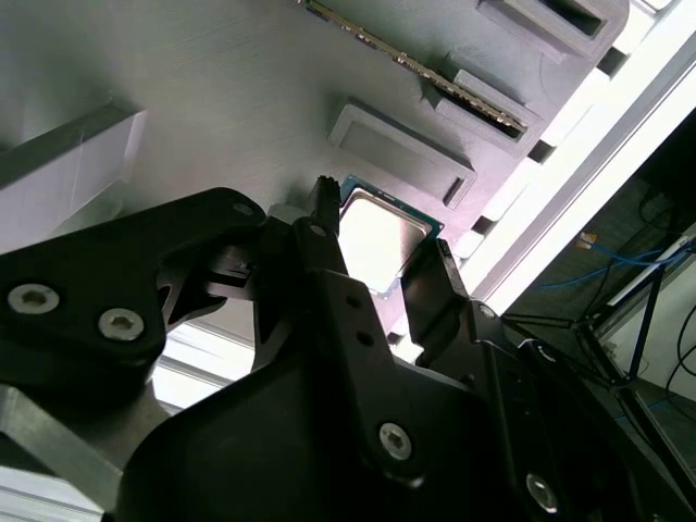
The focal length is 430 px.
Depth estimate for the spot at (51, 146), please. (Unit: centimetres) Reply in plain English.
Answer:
The spot at (51, 146) lies at roughly 12.6 centimetres from the camera.
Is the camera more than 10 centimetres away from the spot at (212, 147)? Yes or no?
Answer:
Yes
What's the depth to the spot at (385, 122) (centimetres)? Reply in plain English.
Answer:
The depth of the spot at (385, 122) is 15.7 centimetres.
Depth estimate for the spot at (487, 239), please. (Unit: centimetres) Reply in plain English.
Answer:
Measured from the camera, the spot at (487, 239) is 20.4 centimetres away.
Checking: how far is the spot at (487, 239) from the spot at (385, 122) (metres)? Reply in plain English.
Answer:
The segment joining the spot at (487, 239) and the spot at (385, 122) has a length of 0.081 metres.
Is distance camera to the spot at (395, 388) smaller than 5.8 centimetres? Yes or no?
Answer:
No
